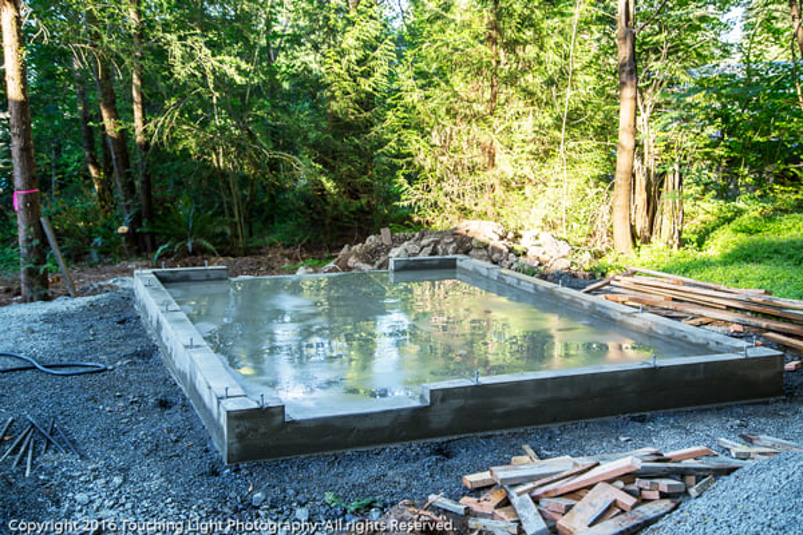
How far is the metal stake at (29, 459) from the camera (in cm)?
329.5
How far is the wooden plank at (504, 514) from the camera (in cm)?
277.1
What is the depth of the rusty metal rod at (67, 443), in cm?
351.4
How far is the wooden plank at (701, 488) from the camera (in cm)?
284.6
